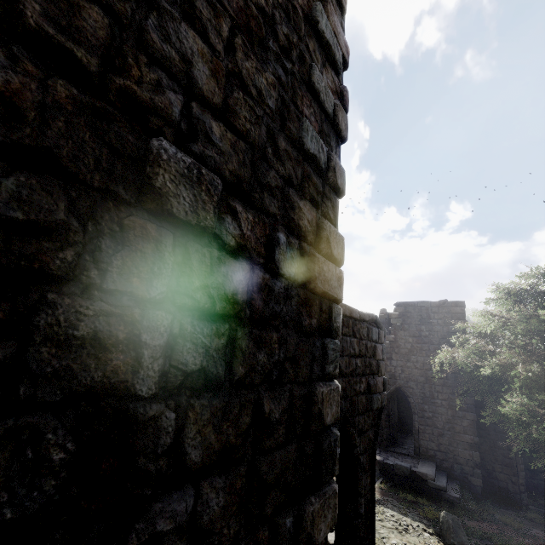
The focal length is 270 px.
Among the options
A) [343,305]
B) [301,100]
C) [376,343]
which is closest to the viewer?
[301,100]

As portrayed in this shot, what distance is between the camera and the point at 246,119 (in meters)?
1.98

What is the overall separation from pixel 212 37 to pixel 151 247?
1.49 meters

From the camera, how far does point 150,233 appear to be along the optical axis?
1.31 m

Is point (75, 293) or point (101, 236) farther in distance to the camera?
point (101, 236)

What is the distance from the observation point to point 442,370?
17375mm

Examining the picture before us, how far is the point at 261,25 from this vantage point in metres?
2.24

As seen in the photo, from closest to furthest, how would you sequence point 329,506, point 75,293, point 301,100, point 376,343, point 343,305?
1. point 75,293
2. point 329,506
3. point 301,100
4. point 343,305
5. point 376,343

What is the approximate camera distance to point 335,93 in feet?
11.5

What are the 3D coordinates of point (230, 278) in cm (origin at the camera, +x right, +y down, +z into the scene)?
(-27, 3, 172)

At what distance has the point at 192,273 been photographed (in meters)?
1.49

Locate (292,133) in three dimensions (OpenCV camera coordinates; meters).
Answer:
(0.18, -1.28, 2.51)

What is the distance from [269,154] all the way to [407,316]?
2000 centimetres

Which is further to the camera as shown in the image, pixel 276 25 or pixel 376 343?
pixel 376 343

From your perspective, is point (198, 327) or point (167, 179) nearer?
point (167, 179)

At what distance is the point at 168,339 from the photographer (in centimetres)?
134

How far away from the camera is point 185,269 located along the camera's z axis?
1.46 m

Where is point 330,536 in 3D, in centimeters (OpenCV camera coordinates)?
(168, 761, 785)

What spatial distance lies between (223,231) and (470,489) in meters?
21.6

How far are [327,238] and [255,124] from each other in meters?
1.24

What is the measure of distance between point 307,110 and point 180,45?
157 centimetres

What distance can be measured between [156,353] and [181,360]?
0.15 metres

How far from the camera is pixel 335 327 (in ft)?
9.18
